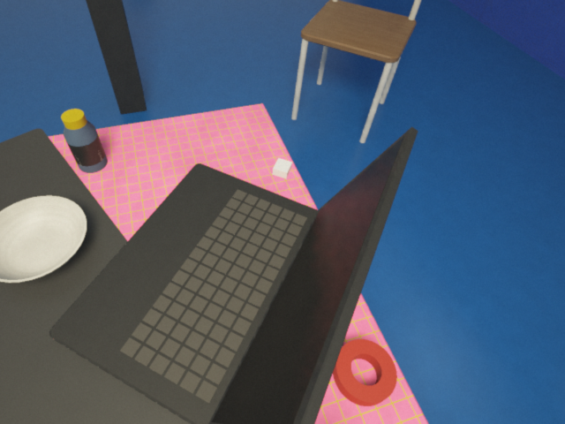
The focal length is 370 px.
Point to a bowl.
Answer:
[30,238]

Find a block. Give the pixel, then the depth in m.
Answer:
[282, 168], 0.572 m

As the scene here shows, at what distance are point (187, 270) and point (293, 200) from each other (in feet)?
0.599

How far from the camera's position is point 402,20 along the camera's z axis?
5.745ft

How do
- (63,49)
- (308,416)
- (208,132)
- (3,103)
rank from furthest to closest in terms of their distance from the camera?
1. (63,49)
2. (3,103)
3. (208,132)
4. (308,416)

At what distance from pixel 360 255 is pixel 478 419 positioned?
3.843 ft

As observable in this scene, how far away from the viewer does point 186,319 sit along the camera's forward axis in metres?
0.409

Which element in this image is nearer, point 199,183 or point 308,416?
point 308,416

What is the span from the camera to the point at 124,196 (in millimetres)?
526

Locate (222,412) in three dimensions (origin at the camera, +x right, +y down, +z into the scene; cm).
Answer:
(-5.6, 18.4, 33.2)

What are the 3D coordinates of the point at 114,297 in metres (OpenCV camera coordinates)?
(-0.198, 0.100, 0.417)

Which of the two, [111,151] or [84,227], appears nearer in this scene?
[84,227]

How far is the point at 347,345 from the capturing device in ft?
1.326

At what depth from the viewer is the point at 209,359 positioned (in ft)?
1.266

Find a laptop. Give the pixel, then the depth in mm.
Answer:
(236,295), 433 mm

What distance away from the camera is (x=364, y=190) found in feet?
1.259

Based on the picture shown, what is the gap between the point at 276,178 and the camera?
1.888 feet

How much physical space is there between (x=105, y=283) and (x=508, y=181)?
1897 millimetres

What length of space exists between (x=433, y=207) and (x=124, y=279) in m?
1.504

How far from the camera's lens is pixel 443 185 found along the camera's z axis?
1.753 m
